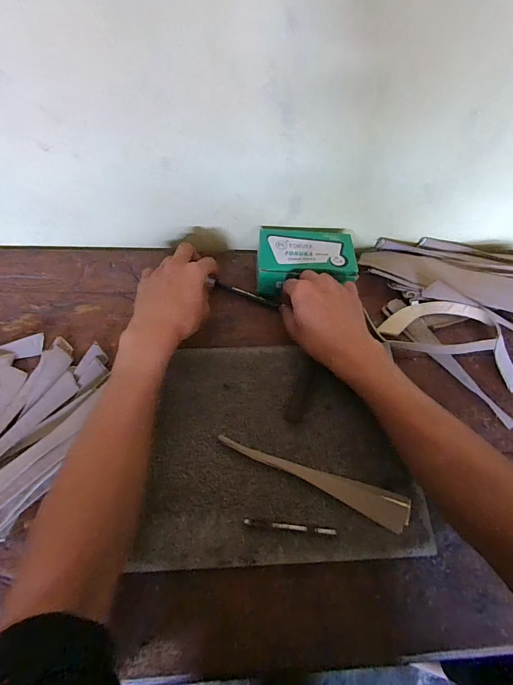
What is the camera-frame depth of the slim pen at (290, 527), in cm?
32.1
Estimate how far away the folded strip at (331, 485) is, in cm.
34.1
